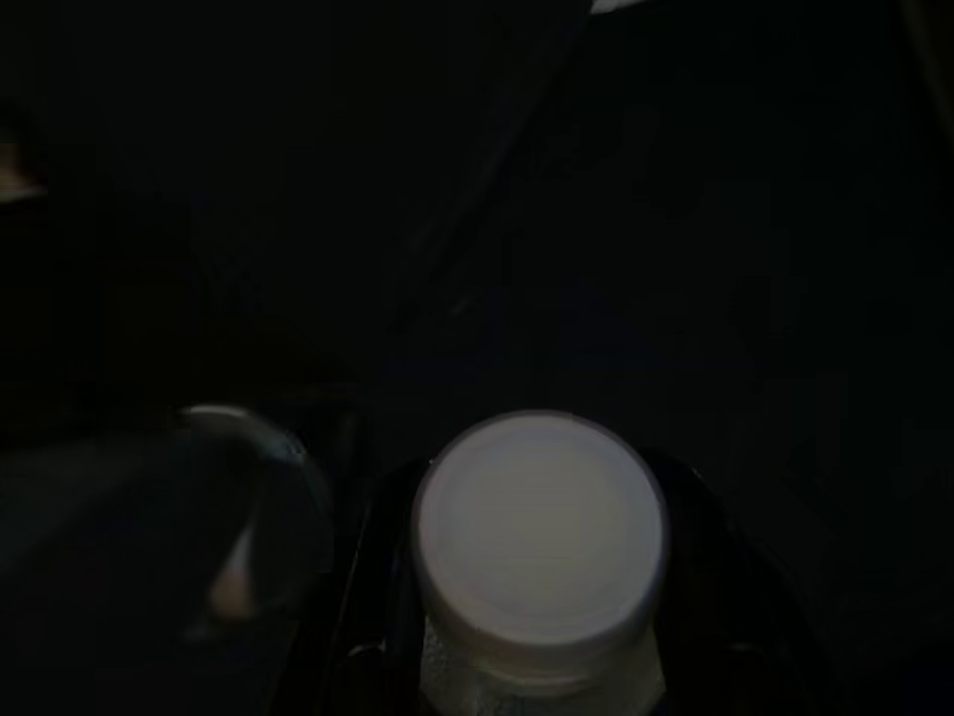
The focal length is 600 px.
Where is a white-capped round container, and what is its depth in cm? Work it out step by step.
Pixel: (541, 528)
Endpoints: (415, 554), (667, 554)
Size in the image = 667 − 415 = 252 px
Physical size ≈ 2.9 cm
Distance from the camera = focal length × physical size ÷ size in the image = 600 × 2.9 ÷ 252 = 6.9 cm
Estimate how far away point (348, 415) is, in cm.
62.1
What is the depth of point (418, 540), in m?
0.07
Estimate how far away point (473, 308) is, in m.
0.65
